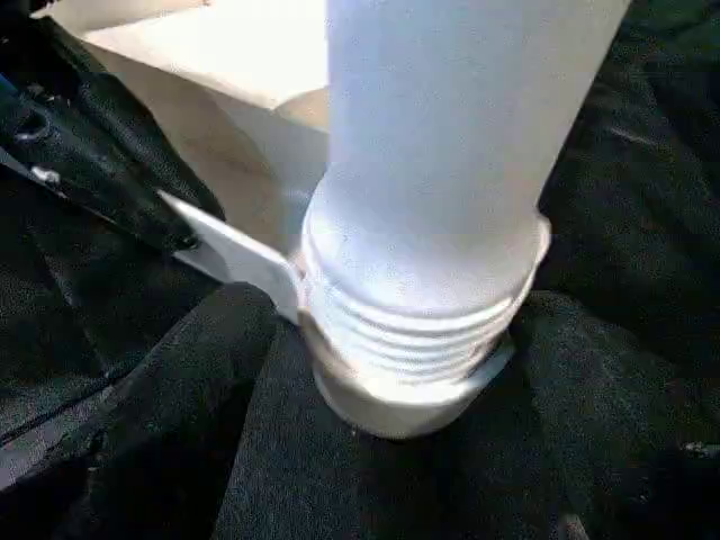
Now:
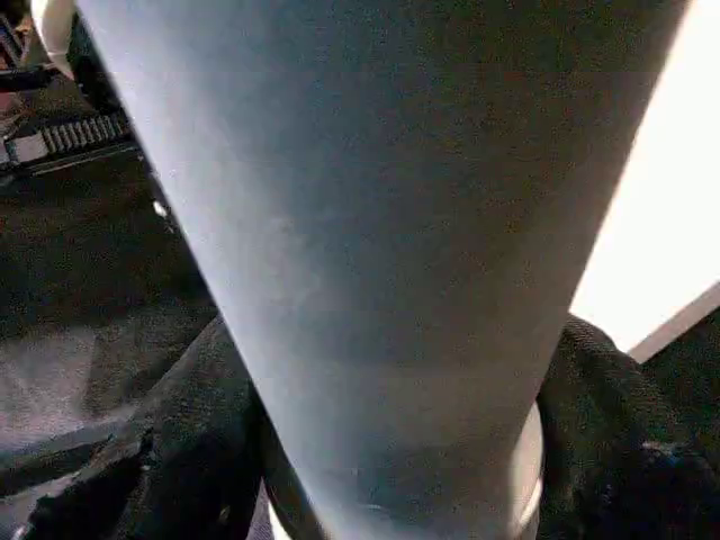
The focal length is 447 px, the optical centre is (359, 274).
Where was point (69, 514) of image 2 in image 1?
on the gripper
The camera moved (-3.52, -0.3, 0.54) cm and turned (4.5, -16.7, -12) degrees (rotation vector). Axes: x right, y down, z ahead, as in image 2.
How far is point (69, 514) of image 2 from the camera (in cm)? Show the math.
In image 1: it moves with the camera, so can't triangulate
Depth by eye: about 5.1 cm
